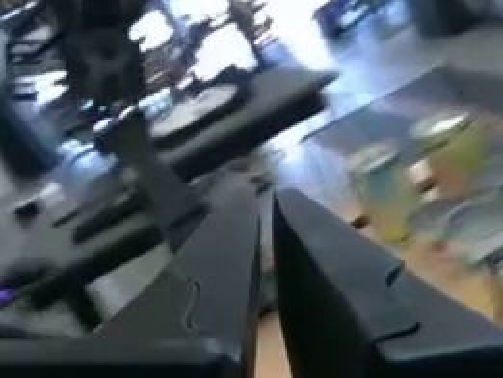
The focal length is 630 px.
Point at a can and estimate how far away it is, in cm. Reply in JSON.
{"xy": [384, 193], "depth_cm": 66.0}
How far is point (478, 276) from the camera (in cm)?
48.3
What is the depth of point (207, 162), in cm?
116.8
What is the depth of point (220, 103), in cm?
128.2
